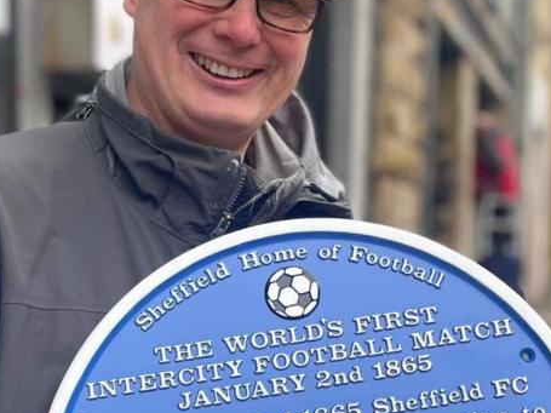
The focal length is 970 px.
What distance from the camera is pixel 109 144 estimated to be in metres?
1.60

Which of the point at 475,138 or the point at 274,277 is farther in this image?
the point at 475,138

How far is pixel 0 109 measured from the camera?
14.9ft

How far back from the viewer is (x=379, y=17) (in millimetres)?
7685

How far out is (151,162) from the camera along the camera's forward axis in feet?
5.15

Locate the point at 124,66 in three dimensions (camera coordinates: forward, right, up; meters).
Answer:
(1.73, -0.27, 0.25)

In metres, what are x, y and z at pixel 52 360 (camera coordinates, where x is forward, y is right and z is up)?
(1.44, -0.34, -0.23)

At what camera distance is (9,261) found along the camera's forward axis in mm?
1426

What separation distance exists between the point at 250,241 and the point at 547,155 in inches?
916

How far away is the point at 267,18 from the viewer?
1638 millimetres

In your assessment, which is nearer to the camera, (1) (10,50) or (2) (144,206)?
(2) (144,206)

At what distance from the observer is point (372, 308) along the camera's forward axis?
1.57 meters

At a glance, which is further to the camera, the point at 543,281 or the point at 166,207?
the point at 543,281

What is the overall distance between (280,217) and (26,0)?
3.26 m

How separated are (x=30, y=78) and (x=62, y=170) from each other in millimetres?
3223

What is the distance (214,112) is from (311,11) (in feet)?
0.83

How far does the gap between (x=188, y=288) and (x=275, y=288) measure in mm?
139

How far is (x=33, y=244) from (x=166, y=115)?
34 cm

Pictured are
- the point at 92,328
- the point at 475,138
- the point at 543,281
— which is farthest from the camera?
the point at 543,281

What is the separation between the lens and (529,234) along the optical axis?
61.7 ft

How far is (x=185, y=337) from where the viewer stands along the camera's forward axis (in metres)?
1.50

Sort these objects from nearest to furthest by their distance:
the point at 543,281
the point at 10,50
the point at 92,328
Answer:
1. the point at 92,328
2. the point at 10,50
3. the point at 543,281

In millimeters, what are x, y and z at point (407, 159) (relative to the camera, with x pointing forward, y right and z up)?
(8199, 1114, 395)
